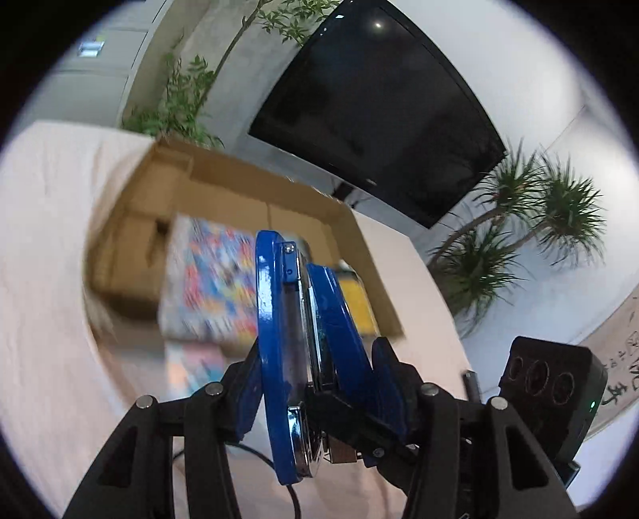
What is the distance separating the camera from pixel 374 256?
2.231 feet

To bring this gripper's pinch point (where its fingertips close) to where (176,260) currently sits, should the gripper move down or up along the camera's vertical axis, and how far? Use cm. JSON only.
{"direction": "up", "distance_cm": 5.1}

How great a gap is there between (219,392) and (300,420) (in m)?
0.051

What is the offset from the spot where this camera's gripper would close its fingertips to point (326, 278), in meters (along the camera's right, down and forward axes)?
(0.003, -0.032, 0.001)

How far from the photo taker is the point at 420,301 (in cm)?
70.9

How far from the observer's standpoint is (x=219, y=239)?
327mm

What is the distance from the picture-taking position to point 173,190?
0.999 ft

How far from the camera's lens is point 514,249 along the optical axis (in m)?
1.176

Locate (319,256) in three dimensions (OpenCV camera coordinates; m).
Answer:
(-0.005, -0.036, 0.508)

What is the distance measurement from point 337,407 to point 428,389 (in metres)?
0.052

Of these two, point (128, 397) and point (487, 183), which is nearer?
point (128, 397)

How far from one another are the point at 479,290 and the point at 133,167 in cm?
153.6

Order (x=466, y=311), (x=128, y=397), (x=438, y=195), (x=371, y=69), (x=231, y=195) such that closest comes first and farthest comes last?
(x=128, y=397)
(x=231, y=195)
(x=371, y=69)
(x=438, y=195)
(x=466, y=311)

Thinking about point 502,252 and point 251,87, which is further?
point 502,252

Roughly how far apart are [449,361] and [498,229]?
97.2 cm

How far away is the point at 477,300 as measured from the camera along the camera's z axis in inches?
47.29

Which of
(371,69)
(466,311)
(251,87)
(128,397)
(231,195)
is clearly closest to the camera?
(128,397)

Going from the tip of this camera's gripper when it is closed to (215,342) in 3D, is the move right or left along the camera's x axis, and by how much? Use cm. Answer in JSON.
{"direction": "left", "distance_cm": 10.8}

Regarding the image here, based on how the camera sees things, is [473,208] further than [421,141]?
Yes

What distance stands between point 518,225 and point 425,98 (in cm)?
104.3

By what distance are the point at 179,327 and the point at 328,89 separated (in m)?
0.805

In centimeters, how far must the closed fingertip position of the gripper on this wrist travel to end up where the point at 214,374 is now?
14.0

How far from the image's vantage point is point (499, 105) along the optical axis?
837 millimetres

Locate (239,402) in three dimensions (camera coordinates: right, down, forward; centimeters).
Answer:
(-2.9, 4.5, 7.5)

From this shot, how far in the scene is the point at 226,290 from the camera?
28.4 cm

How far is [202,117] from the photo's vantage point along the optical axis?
80.3 cm

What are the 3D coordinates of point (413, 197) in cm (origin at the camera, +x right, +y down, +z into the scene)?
(44.4, -37.2, 109.0)
